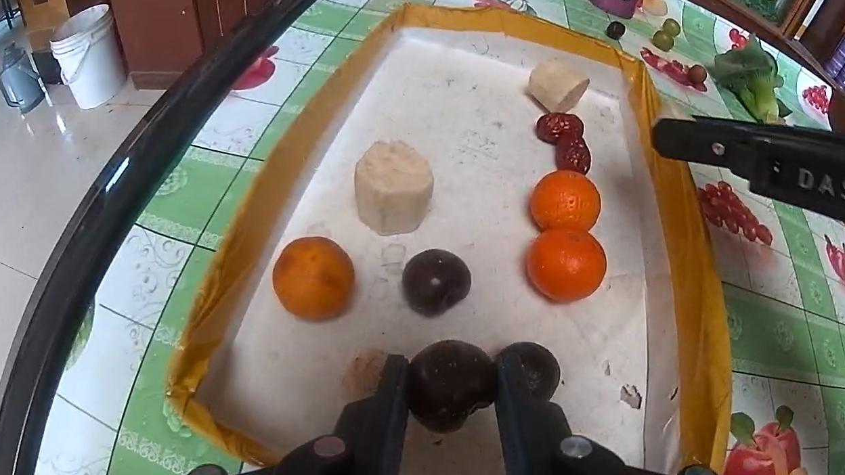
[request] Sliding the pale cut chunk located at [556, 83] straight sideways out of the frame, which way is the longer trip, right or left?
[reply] left
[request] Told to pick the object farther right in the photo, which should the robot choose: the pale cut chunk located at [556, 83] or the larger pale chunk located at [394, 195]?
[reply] the pale cut chunk
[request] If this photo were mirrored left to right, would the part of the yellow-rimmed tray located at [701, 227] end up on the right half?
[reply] no
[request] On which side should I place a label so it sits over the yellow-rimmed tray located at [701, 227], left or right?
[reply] right
